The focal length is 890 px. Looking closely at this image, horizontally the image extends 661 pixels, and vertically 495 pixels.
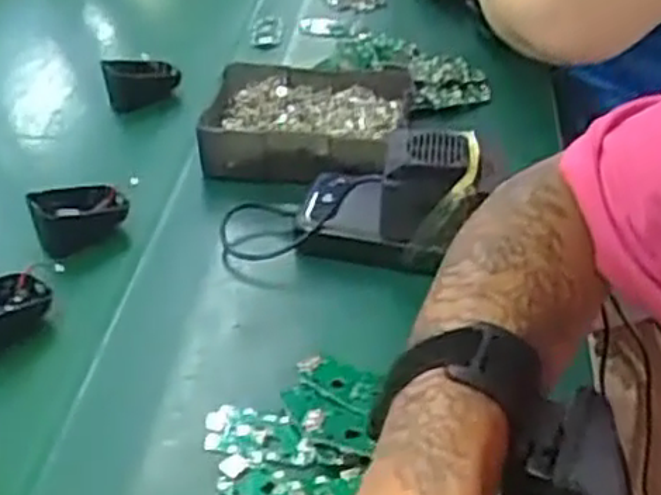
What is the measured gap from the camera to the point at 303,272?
603 millimetres

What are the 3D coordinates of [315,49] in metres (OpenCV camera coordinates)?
(-0.014, -0.188, 0.850)

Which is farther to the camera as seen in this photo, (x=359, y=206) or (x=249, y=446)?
(x=359, y=206)

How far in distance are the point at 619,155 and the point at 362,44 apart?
19.91 inches

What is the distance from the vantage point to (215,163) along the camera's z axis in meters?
0.688

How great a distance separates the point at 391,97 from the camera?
74.4cm

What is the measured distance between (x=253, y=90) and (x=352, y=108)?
3.38 inches

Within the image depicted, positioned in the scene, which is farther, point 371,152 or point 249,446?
point 371,152

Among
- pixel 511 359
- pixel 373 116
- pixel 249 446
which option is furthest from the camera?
pixel 373 116

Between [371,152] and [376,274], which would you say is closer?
[376,274]

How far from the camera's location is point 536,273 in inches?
14.94

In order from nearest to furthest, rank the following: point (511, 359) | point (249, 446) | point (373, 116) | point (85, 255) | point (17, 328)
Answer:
1. point (511, 359)
2. point (249, 446)
3. point (17, 328)
4. point (85, 255)
5. point (373, 116)

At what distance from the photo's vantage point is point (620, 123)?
1.350 feet

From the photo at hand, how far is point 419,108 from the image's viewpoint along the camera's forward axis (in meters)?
0.780

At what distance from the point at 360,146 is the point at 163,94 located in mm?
252

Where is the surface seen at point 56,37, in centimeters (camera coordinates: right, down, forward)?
(-39.7, -30.5, 127.7)

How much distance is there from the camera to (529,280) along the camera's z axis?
375 millimetres

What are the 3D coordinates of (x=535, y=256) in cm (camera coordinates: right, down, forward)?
(8.6, 0.4, 38.2)

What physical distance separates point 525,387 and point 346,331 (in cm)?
22.4

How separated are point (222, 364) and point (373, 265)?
0.132 metres

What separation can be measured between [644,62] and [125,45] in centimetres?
84.3

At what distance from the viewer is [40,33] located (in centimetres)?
123.3

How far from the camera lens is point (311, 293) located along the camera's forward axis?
58.8cm
